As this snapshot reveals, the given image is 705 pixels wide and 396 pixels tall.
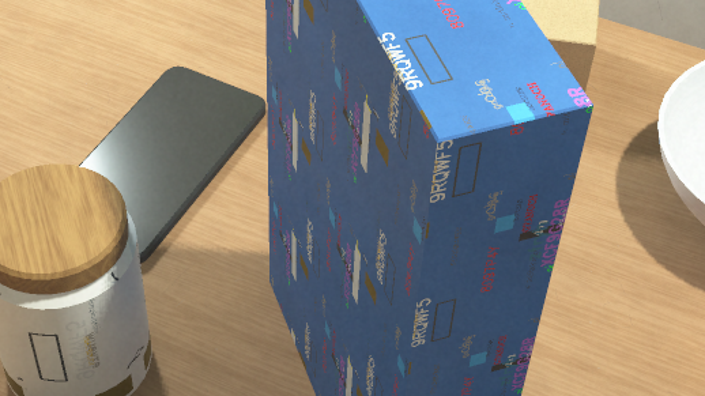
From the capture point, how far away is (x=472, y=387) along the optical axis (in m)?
0.525

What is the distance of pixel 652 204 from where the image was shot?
2.572ft

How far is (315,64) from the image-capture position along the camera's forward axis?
525mm

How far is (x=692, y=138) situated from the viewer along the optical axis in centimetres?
79.5

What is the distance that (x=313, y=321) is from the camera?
643 millimetres

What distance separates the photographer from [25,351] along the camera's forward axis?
62.0 centimetres

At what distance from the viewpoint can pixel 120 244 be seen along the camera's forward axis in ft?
1.967

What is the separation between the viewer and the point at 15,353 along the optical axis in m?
0.625
